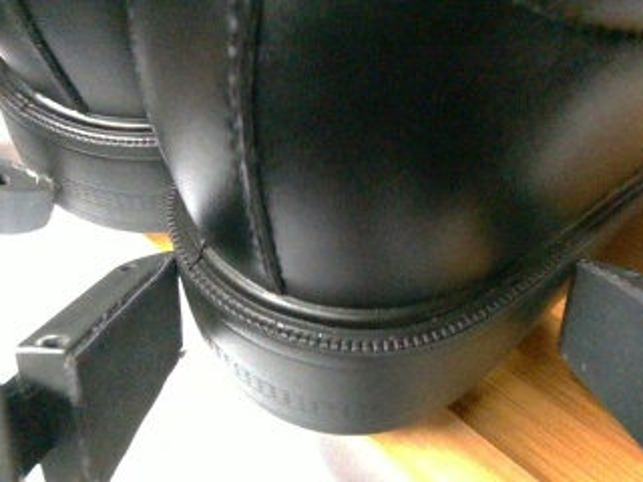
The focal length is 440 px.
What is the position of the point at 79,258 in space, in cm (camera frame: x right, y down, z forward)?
(-9.2, 0.6, 16.6)

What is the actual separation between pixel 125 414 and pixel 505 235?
6.9 cm

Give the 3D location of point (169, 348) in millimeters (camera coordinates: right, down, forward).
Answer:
(-30, 21, 87)

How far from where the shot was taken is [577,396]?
0.122 metres

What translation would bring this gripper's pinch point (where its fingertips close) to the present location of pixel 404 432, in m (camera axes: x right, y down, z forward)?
(0.012, 0.045, 0.005)

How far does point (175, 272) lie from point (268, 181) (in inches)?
1.45

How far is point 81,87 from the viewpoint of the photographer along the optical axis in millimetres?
117

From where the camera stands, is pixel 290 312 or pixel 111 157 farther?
pixel 111 157

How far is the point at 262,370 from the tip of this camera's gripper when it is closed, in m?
0.037

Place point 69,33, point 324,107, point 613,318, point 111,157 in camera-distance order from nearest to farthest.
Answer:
point 324,107 < point 613,318 < point 69,33 < point 111,157

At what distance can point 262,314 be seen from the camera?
71mm

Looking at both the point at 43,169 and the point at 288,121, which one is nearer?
the point at 288,121

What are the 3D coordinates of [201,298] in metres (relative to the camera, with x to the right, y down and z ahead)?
(-0.021, 0.010, 0.077)

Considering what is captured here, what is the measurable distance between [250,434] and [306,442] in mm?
16

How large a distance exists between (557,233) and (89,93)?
119 mm

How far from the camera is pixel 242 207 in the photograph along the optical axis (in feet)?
0.219

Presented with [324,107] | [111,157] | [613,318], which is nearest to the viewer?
[324,107]

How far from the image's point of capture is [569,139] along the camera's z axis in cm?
6.3

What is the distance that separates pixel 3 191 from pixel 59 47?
0.124 feet

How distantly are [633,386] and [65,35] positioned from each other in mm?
140

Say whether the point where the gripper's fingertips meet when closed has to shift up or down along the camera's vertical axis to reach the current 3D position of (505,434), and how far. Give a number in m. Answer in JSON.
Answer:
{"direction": "down", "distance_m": 0.046}

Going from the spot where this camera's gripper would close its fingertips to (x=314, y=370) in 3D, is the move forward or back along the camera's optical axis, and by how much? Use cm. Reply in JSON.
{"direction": "back", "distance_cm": 3.8}

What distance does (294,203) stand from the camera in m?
0.063

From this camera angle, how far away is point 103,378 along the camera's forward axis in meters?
0.064

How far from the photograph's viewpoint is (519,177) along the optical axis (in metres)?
0.064

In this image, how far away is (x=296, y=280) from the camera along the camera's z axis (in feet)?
0.226

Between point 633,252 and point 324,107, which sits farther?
point 633,252
